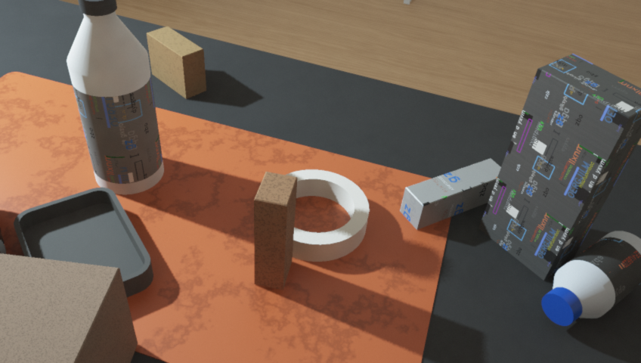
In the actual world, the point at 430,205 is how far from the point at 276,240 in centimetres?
roughly 17 cm

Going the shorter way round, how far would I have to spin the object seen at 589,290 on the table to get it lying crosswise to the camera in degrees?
roughly 37 deg

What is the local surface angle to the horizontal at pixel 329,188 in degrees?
roughly 90 deg

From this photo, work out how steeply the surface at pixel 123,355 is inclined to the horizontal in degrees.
roughly 90 deg

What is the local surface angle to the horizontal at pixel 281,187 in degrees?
roughly 0 deg

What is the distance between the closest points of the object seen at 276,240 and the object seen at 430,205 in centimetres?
roughly 13 cm

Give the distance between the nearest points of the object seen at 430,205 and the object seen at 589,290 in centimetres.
roughly 11 cm

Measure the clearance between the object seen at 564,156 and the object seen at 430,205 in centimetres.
roughly 2 cm

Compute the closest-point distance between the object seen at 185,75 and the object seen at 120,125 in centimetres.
roughly 11 cm

